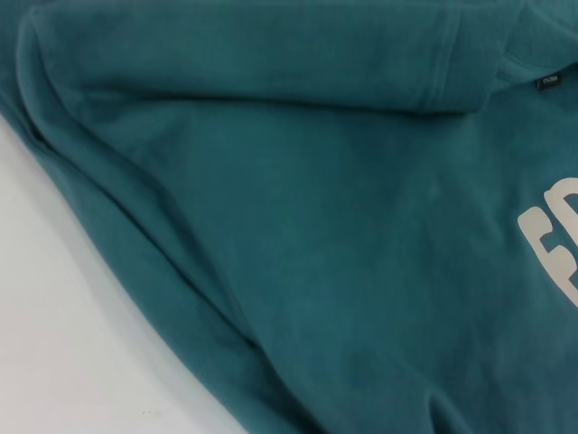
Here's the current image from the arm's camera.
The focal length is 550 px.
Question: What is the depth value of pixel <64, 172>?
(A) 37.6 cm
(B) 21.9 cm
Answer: B

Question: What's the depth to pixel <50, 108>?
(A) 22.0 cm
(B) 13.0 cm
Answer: A

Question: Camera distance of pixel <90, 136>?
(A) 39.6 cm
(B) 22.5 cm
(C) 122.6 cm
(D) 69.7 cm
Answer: B

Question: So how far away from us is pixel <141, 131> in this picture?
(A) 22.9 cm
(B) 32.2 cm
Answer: A

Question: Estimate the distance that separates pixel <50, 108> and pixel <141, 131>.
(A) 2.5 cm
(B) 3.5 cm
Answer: B

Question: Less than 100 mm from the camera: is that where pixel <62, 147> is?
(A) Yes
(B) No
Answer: B

